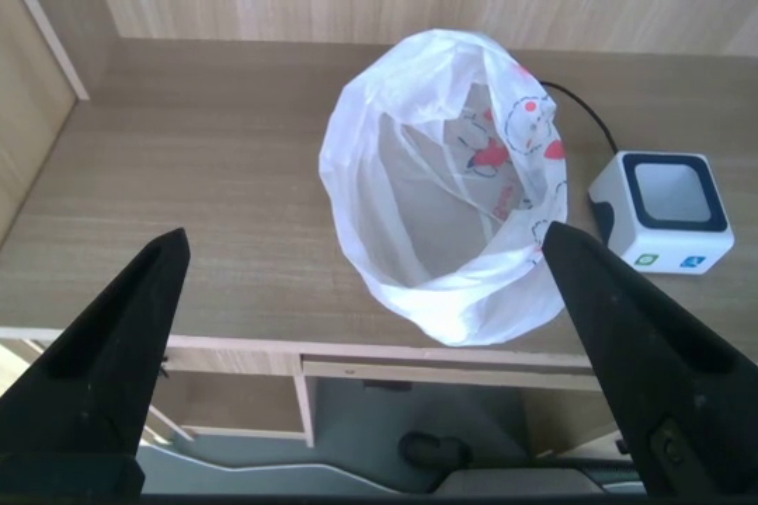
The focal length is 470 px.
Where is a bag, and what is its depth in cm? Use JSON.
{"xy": [448, 183], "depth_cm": 53.2}
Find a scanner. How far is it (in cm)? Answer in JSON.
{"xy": [661, 209], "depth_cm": 44.6}
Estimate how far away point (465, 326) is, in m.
0.40
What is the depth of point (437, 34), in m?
0.48
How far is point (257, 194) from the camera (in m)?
0.53
